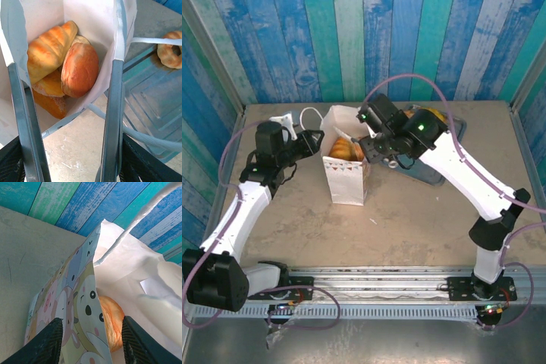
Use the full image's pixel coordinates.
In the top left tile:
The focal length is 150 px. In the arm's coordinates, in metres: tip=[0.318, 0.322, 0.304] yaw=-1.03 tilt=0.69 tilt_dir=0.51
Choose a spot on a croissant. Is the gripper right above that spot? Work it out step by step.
Croissant: at (49, 47)
Going straight down, the gripper lands at: (69, 126)
Gap right in the image ≈ -0.037 m
Gap up in the image ≈ 0.137 m
Image right, in the arm's axes = (cos(yaw), sin(yaw)) = (cos(-1.03), sin(-1.03)) = (0.515, -0.857)
Image up, in the arm's axes = (-sin(yaw), cos(yaw)) = (0.857, 0.515)
Move = gap right * image right + gap up * image up = -0.037 * (0.515, -0.857) + 0.137 * (0.857, 0.515) = (0.098, 0.102) m
Goal = tip + move = (0.318, 0.322) + (0.098, 0.102) = (0.416, 0.424) m
Distance to move = sqrt(0.098^2 + 0.102^2) = 0.141 m
Lined up (within 0.02 m)? 0.141 >= 0.02, so no
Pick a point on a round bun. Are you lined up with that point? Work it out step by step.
Round bun: at (80, 70)
Going straight down, the gripper lands at: (69, 126)
Gap right in the image ≈ 0.015 m
Gap up in the image ≈ 0.088 m
Image right, in the arm's axes = (cos(yaw), sin(yaw)) = (cos(-1.03), sin(-1.03)) = (0.515, -0.857)
Image up, in the arm's axes = (-sin(yaw), cos(yaw)) = (0.857, 0.515)
Move = gap right * image right + gap up * image up = 0.015 * (0.515, -0.857) + 0.088 * (0.857, 0.515) = (0.083, 0.032) m
Goal = tip + move = (0.318, 0.322) + (0.083, 0.032) = (0.401, 0.354) m
Distance to move = sqrt(0.083^2 + 0.032^2) = 0.089 m
Lined up (within 0.02 m)? 0.089 >= 0.02, so no
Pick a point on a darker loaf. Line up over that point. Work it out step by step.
Darker loaf: at (48, 99)
Going straight down, the gripper lands at: (69, 126)
Gap right in the image ≈ -0.048 m
Gap up in the image ≈ 0.059 m
Image right, in the arm's axes = (cos(yaw), sin(yaw)) = (cos(-1.03), sin(-1.03)) = (0.515, -0.857)
Image up, in the arm's axes = (-sin(yaw), cos(yaw)) = (0.857, 0.515)
Move = gap right * image right + gap up * image up = -0.048 * (0.515, -0.857) + 0.059 * (0.857, 0.515) = (0.026, 0.072) m
Goal = tip + move = (0.318, 0.322) + (0.026, 0.072) = (0.344, 0.394) m
Distance to move = sqrt(0.026^2 + 0.072^2) = 0.077 m
Already lined up (within 0.02 m)? 0.077 >= 0.02, so no
